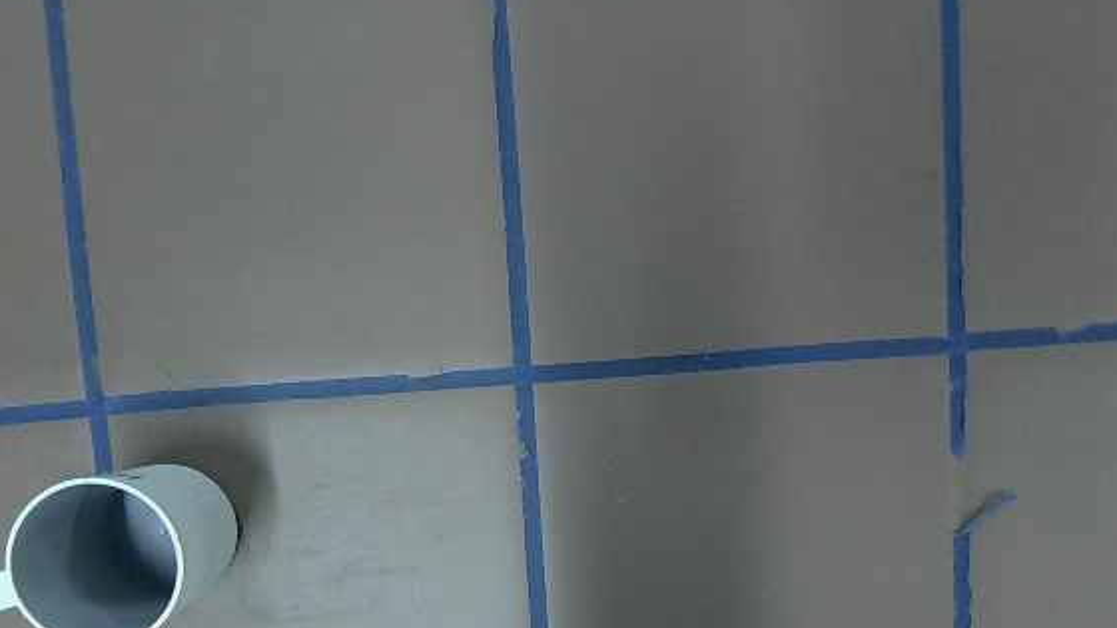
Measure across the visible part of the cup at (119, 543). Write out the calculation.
True span ≈ 11.2 cm
Edges: (27, 617), (205, 476)
Apparent span = √((205 - 27)² + (617 - 476)²) = 227 px
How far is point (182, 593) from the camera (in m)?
0.442
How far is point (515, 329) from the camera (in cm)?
51.2
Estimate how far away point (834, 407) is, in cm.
51.3
